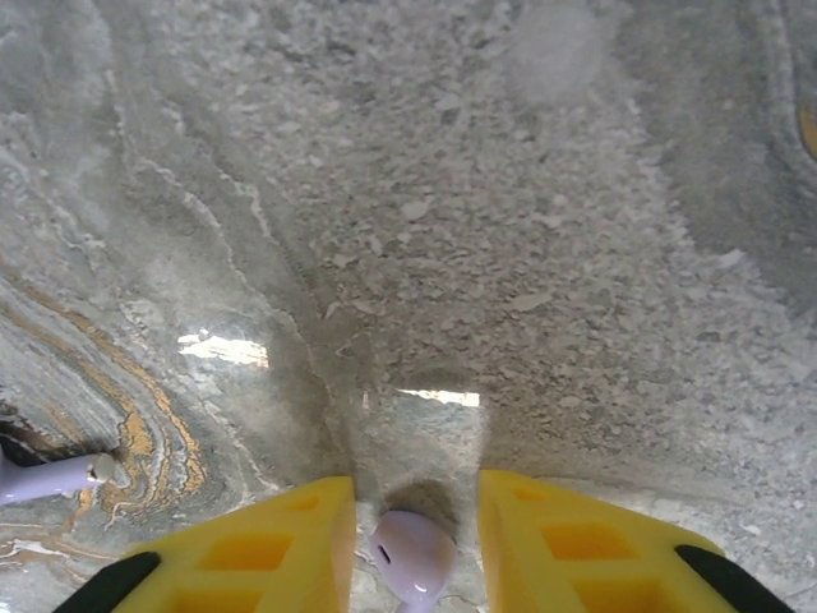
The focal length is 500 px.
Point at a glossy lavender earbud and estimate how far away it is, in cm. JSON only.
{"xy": [412, 549], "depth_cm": 9.2}
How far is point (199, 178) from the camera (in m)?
0.07
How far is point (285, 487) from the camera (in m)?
0.10
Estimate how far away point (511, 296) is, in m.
0.08
